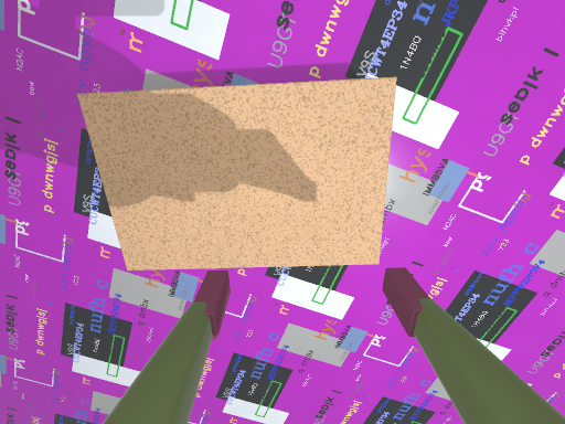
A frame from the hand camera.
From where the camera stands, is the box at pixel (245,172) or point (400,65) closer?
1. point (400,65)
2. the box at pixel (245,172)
2
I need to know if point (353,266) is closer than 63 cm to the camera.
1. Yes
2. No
1
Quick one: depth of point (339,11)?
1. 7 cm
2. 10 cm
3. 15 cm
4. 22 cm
4
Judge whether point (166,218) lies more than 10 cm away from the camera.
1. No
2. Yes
2
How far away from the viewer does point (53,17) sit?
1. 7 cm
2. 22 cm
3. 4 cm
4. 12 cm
2
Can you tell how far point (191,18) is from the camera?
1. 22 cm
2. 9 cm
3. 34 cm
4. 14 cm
1
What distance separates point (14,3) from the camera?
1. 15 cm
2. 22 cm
2
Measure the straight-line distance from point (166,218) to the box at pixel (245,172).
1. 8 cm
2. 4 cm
1
